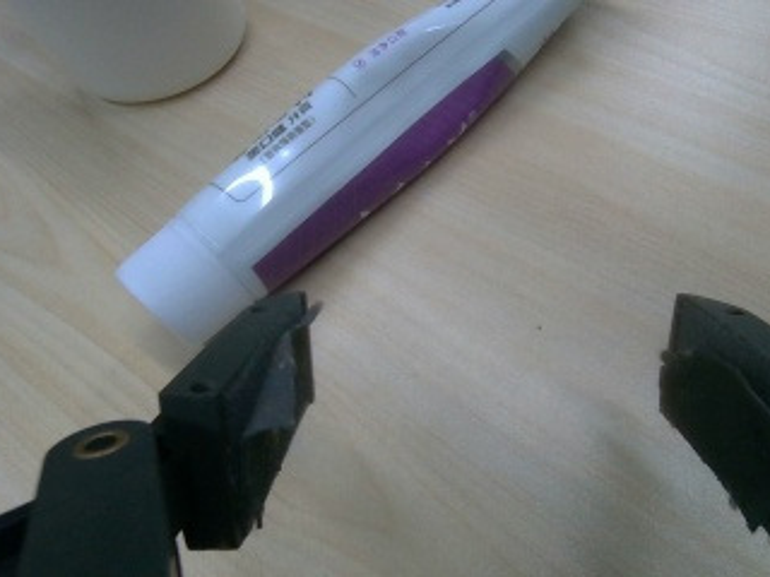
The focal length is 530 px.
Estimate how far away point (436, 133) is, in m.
0.156
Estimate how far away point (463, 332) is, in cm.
13.9
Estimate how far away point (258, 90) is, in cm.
19.3
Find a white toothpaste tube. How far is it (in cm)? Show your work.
Location: (364, 133)
Edges: (310, 92), (393, 192)
Apparent size = sqrt((393 - 310)**2 + (192 - 92)**2) = 130 px
Physical size ~ 3.5 cm
Depth = focal length * physical size / apparent size = 530 * 3.5 / 130 = 14.3 cm
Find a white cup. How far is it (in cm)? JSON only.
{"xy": [140, 49], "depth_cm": 17.5}
